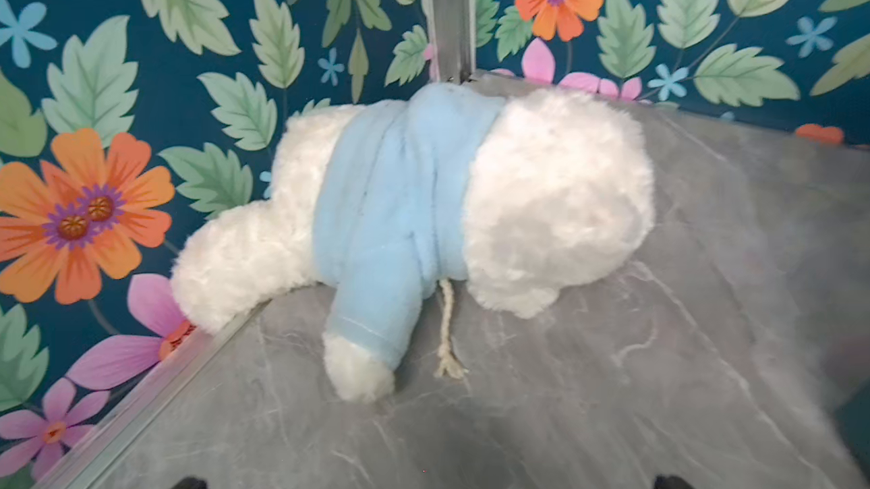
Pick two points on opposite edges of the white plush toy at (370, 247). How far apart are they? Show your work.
Actual size ≈ 28.4 cm
Edges: (180, 305), (650, 163)
Size in pixels = sqrt((650 - 180)^2 + (305 - 163)^2) = 491 px
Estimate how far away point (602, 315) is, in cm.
27.0
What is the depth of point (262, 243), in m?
0.27
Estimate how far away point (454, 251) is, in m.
0.23
